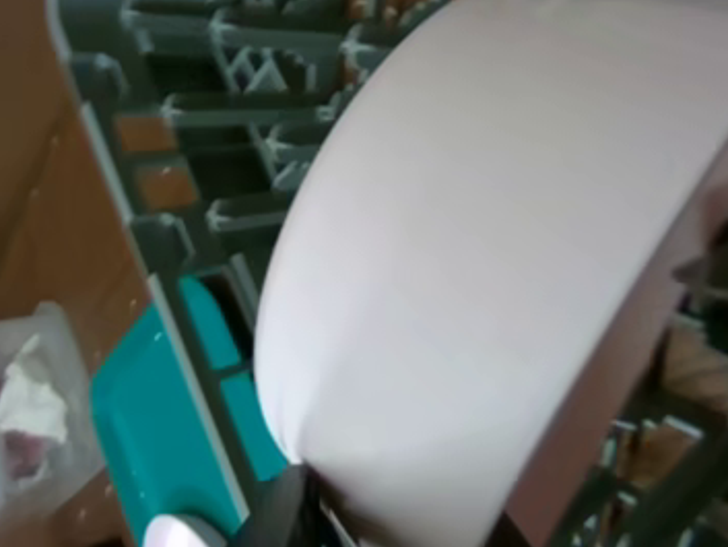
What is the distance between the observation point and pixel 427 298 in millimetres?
79

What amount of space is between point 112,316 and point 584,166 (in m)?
0.601

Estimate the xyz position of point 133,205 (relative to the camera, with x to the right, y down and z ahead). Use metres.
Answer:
(-0.108, -0.032, 0.315)

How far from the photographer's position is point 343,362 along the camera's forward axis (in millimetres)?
87

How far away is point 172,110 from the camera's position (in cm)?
29.1

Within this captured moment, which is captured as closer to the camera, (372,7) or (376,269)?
(376,269)

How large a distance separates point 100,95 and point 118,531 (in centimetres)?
52.0

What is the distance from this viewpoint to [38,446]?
2.373ft

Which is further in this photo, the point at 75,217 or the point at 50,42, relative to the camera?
the point at 75,217

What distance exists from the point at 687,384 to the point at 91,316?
0.572m

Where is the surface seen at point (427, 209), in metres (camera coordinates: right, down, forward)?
(0.008, -0.008, 0.082)

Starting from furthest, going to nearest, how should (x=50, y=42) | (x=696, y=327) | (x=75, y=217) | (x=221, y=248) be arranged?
(x=75, y=217)
(x=50, y=42)
(x=221, y=248)
(x=696, y=327)

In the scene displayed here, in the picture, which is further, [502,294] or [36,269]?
[36,269]

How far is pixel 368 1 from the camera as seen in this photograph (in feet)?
0.981

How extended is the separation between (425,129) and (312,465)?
0.156ft

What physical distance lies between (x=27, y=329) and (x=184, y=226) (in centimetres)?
47.2

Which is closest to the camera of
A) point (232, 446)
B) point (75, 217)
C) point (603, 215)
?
point (603, 215)

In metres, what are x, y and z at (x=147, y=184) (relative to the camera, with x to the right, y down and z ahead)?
(-0.107, -0.044, 0.334)

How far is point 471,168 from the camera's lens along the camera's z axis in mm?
80

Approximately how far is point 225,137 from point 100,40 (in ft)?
0.262

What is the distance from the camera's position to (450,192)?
0.264 ft

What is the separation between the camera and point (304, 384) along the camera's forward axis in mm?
93

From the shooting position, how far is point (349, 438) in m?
0.087
